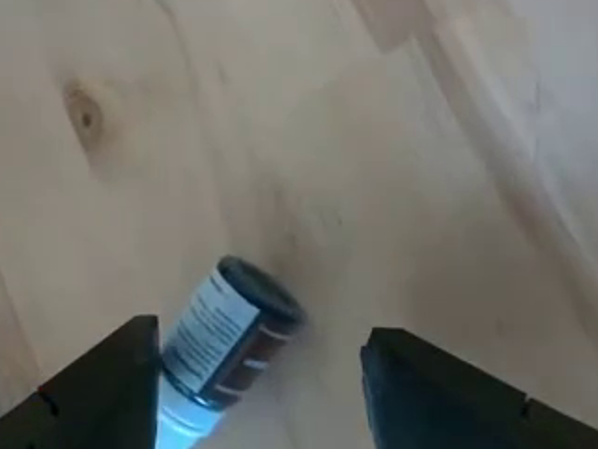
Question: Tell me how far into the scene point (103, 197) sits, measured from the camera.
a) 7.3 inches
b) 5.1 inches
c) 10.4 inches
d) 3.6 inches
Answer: b) 5.1 inches

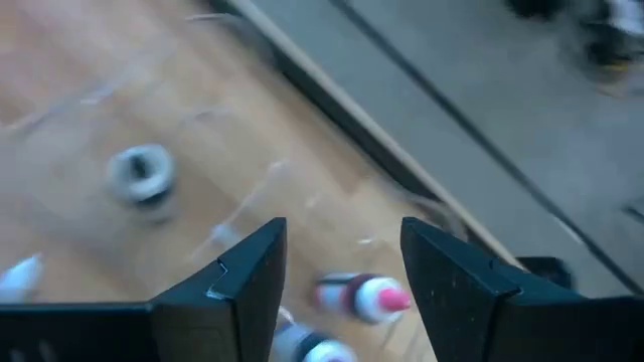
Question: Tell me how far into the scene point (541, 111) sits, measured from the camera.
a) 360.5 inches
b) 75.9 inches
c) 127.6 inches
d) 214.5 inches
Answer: b) 75.9 inches

